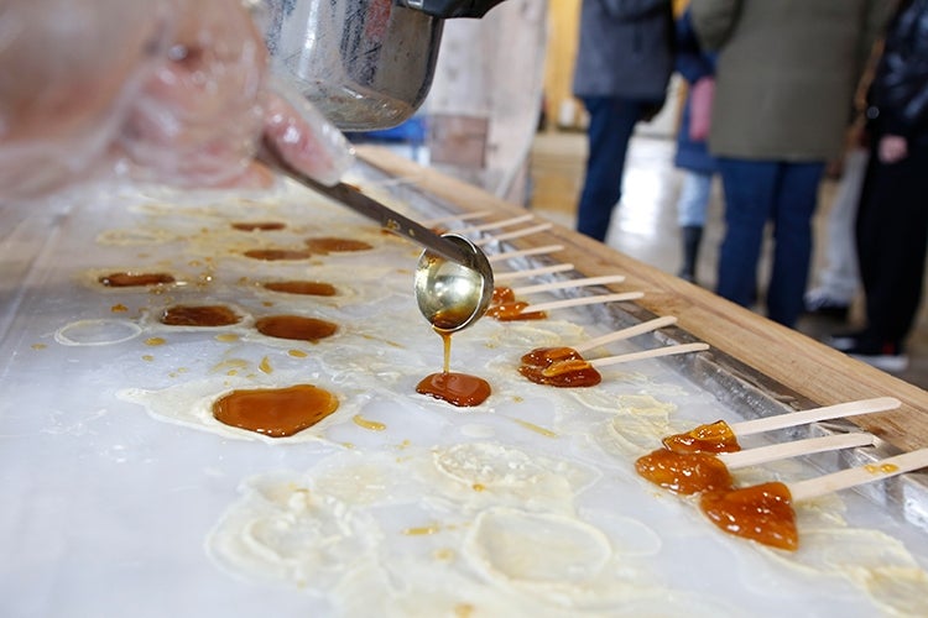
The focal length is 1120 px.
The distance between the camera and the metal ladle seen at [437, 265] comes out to 23.3 inches.
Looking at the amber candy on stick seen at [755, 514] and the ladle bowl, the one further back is the ladle bowl.
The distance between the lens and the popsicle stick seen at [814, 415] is 20.1 inches.
